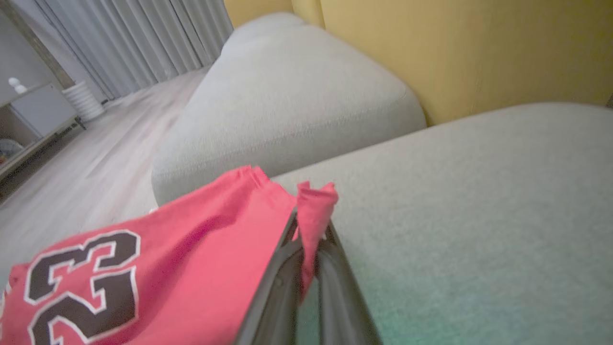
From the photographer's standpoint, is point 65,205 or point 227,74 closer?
point 227,74

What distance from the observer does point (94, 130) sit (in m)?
2.130

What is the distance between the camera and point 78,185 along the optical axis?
1330 millimetres

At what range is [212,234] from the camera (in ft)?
0.637

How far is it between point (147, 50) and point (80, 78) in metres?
0.813

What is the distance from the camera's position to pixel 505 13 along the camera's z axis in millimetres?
284

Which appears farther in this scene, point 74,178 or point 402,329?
point 74,178

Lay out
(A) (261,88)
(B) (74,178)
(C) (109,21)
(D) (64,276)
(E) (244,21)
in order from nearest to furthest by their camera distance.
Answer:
(D) (64,276) < (A) (261,88) < (B) (74,178) < (E) (244,21) < (C) (109,21)

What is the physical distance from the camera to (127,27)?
2.634 meters

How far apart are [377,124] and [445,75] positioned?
135 millimetres

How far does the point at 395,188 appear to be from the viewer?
0.205m

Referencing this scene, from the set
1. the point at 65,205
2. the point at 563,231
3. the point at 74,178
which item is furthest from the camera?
the point at 74,178

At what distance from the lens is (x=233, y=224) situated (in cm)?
20.1

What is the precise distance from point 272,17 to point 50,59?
229.2 centimetres

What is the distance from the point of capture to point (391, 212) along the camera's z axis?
7.24 inches

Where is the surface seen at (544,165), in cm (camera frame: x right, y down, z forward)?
(19.4, -2.2, 18.5)

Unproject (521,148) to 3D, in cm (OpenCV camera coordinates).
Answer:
(19.5, -3.9, 20.7)

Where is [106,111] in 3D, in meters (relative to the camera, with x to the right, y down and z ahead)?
(-2.308, -0.924, 2.637)

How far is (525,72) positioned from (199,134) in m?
0.544

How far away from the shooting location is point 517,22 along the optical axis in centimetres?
28.6

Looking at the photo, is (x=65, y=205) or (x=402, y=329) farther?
(x=65, y=205)

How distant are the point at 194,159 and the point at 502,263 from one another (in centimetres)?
44.5

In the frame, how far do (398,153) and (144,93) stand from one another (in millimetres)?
3415
